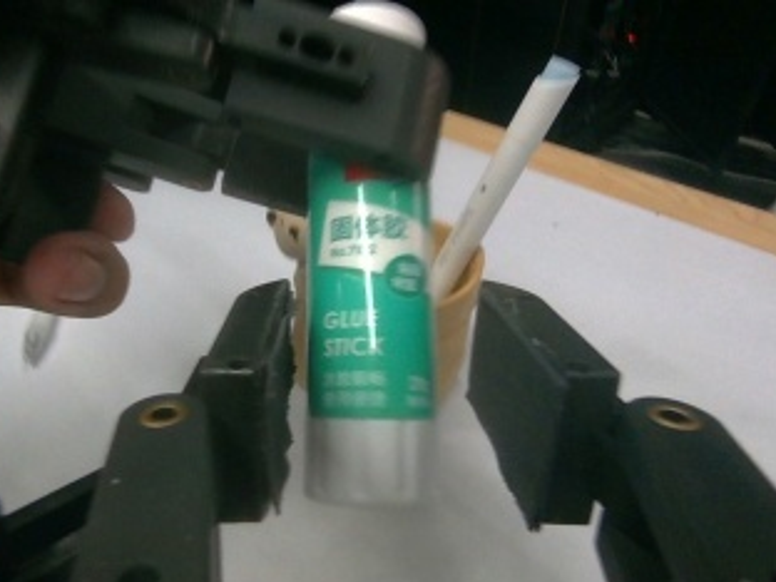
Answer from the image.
Estimate the camera's range to the glue stick. I need it in cm. Round it. Just the number. Answer: 8
Okay, and how long is the glue stick, in cm? Round it. Just the number. Answer: 5
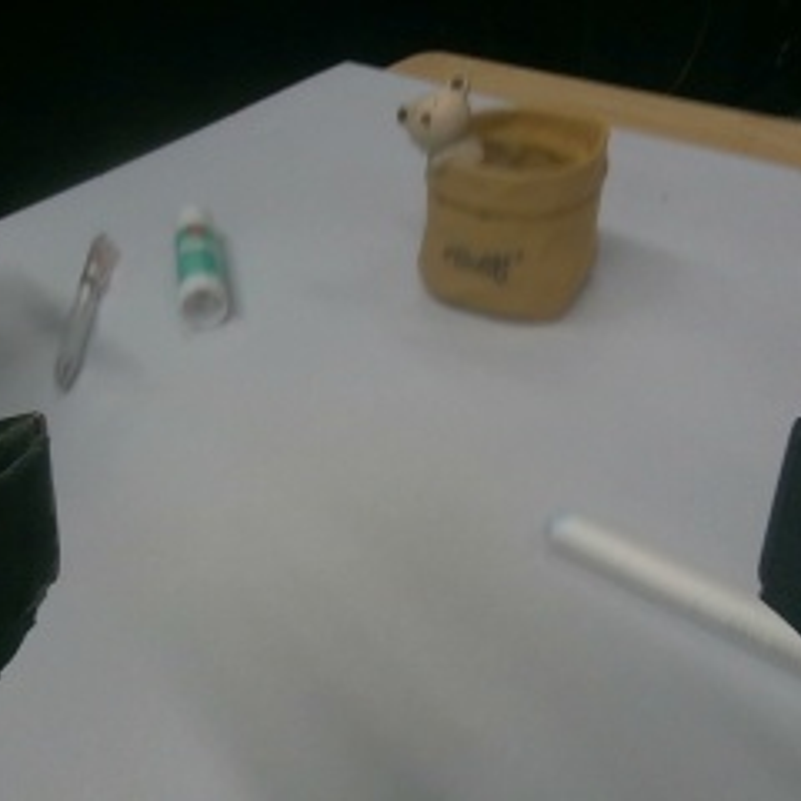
Estimate the camera's range to the white glue stick seen at (201,292). I need it in cm. Round it. Just the number. Answer: 37
